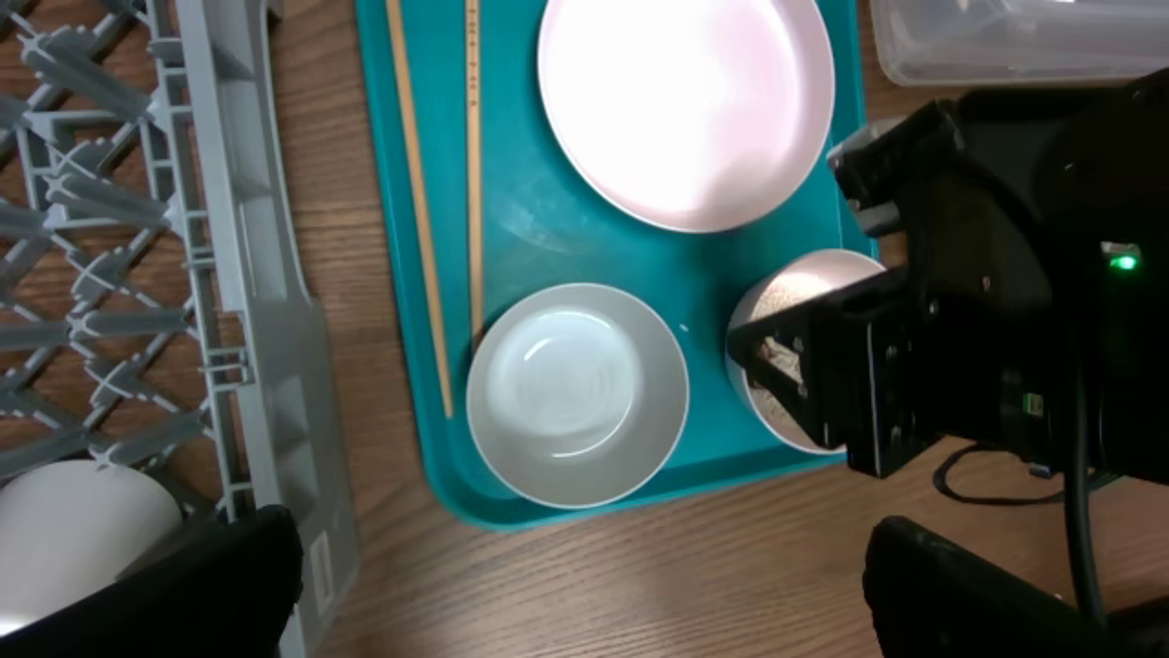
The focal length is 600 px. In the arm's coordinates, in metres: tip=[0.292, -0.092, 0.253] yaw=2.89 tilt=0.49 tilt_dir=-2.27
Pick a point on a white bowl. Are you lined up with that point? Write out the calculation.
White bowl: at (578, 386)
Where the gripper would land: (485, 380)
Offset right in the image ≈ 0.056 m
Offset up in the image ≈ -0.005 m
Image right, in the arm's axes = (cos(yaw), sin(yaw)) = (cos(2.89), sin(2.89)) = (-0.969, 0.249)
Image up, in the arm's axes = (-sin(yaw), cos(yaw)) = (-0.249, -0.969)
Move = offset right · image right + offset up · image up = 0.056 · (-0.969, 0.249) + (-0.005) · (-0.249, -0.969) = (-0.053, 0.019) m
Target = tip + move = (0.292, -0.092) + (-0.053, 0.019) = (0.239, -0.073) m
Distance to move = √((-0.053)² + 0.019²) = 0.056 m
Lined up (within 0.02 m)? 0.056 ≥ 0.02, so no
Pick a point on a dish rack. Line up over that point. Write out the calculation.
Dish rack: at (165, 318)
Where the gripper would land: (485, 380)
Offset right in the image ≈ -0.153 m
Offset up in the image ≈ 0.033 m
Image right, in the arm's axes = (cos(yaw), sin(yaw)) = (cos(2.89), sin(2.89)) = (-0.969, 0.249)
Image up, in the arm's axes = (-sin(yaw), cos(yaw)) = (-0.249, -0.969)
Move = offset right · image right + offset up · image up = -0.153 · (-0.969, 0.249) + 0.033 · (-0.249, -0.969) = (0.140, -0.070) m
Target = tip + move = (0.292, -0.092) + (0.140, -0.070) = (0.432, -0.162) m
Distance to move = √(0.140² + (-0.070)²) = 0.157 m
Lined up already (within 0.02 m)? 0.157 ≥ 0.02, so no
